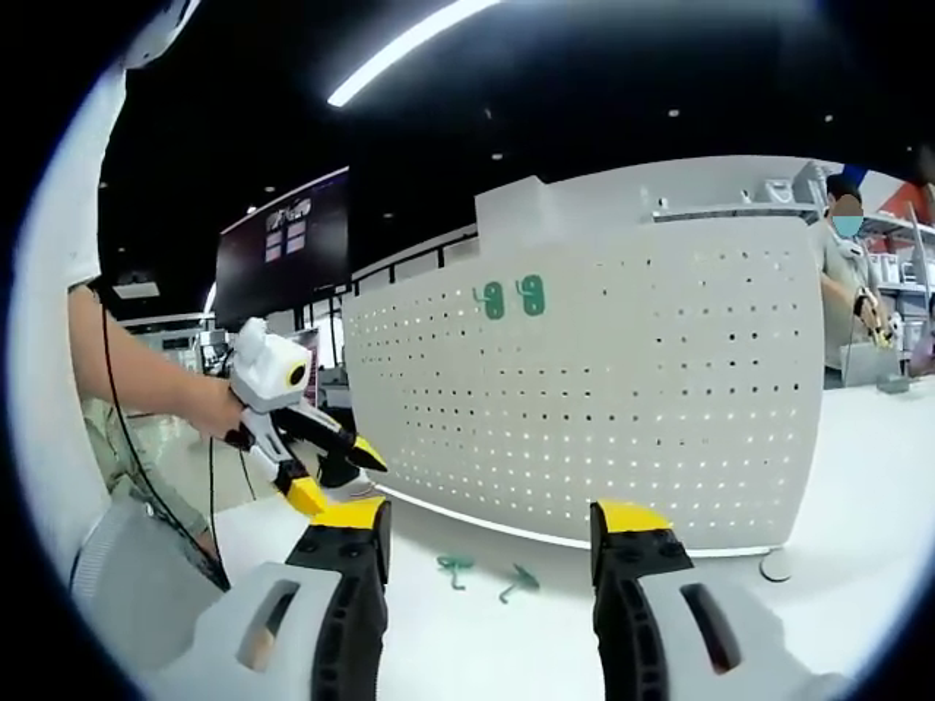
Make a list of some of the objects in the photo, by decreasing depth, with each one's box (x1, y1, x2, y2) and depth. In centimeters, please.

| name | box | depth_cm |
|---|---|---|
| black wall-mounted screen | [213, 168, 351, 327] | 68.5 |
| green plastic hook | [472, 282, 505, 320] | 36.2 |
| green plastic hook | [516, 275, 545, 315] | 33.4 |
| green plastic hook | [437, 555, 475, 590] | 31.9 |
| green plastic hook | [500, 564, 541, 605] | 28.3 |
| white pegboard | [345, 219, 823, 549] | 26.0 |

